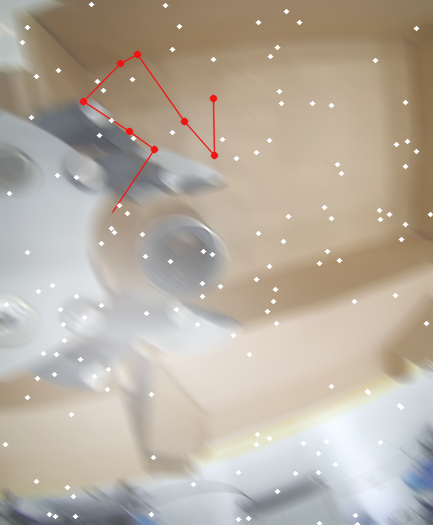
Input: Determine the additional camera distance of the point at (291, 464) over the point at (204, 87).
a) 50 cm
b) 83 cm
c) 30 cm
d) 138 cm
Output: d) 138 cm
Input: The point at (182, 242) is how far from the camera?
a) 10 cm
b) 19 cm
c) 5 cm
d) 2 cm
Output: b) 19 cm
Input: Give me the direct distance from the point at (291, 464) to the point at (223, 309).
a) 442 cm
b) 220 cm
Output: b) 220 cm
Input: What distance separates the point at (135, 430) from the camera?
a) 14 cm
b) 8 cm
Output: a) 14 cm
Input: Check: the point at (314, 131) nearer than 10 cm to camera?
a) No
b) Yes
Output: a) No
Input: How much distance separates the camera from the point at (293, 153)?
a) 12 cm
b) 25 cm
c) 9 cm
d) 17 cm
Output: d) 17 cm
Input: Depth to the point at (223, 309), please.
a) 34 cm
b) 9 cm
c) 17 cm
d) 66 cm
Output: c) 17 cm
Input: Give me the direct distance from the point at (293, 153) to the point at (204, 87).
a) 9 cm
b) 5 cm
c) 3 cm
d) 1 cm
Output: a) 9 cm
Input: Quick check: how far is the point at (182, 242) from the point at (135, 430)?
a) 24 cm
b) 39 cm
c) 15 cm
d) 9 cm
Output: c) 15 cm
